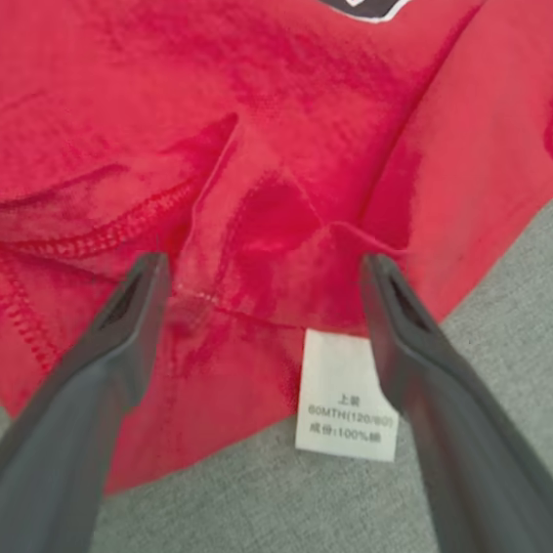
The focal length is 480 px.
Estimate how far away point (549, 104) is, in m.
0.17
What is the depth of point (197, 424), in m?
0.12
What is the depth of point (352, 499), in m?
0.14
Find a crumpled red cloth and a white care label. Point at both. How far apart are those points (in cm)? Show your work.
Crumpled red cloth: at (260, 238), depth ≈ 13.5 cm
White care label: at (345, 396), depth ≈ 12.7 cm
Difference across the image ≈ 4.8 cm
Depth difference = 13.5 − 12.7 = 0.8 cm
Straight-line distance = √(difference across the image² + depth difference²) = √(4.8² + 0.8²) = 4.9 cm
